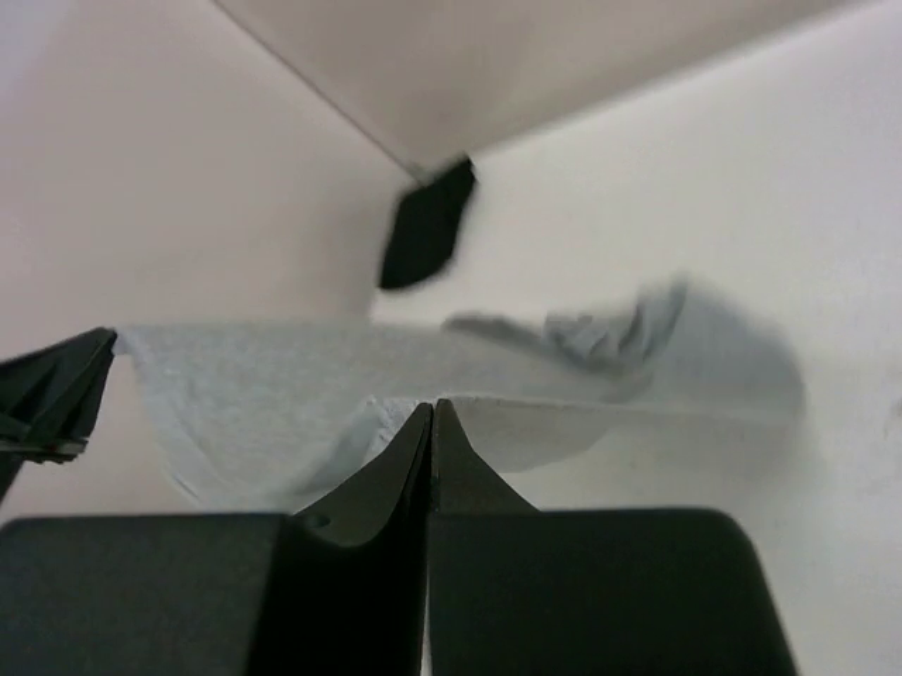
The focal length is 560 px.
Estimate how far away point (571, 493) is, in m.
0.536
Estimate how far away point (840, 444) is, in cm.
40.1
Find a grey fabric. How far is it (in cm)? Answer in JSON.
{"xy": [268, 411], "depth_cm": 33.5}
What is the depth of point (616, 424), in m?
0.528
